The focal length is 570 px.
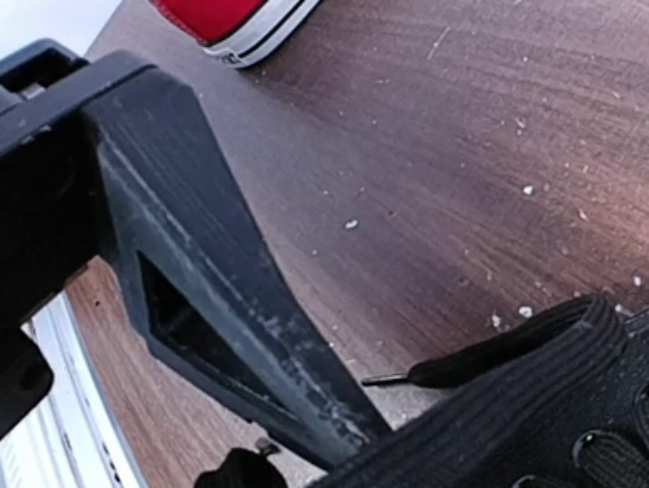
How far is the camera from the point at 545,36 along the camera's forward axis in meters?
0.199

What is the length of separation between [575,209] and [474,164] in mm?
43

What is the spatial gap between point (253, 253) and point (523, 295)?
10.5 cm

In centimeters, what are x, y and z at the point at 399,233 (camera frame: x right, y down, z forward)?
(2.7, -0.4, 20.7)

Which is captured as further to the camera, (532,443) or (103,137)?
(532,443)

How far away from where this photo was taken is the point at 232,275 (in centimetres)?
9.0

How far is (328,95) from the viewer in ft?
0.874

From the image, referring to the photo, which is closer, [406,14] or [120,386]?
[406,14]

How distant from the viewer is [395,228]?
21.0cm

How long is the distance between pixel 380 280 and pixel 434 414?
0.450ft

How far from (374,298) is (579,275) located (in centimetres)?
7.5

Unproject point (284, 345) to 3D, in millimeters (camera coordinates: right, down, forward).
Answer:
(-6, 15, 86)

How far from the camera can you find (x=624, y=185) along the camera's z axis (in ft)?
0.518

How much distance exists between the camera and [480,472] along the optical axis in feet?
0.223

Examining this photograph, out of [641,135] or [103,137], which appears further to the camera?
[641,135]

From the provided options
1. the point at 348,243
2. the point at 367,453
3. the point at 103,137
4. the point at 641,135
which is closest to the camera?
the point at 367,453

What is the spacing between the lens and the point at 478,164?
0.197m

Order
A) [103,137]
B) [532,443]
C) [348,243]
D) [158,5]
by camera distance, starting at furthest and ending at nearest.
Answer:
[158,5]
[348,243]
[532,443]
[103,137]

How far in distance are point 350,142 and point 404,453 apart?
7.58 inches

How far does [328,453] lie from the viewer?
8.8 cm

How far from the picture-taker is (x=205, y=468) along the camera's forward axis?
0.225m

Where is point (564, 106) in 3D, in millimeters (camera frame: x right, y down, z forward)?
(82, -49, 183)

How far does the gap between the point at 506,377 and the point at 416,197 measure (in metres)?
0.140
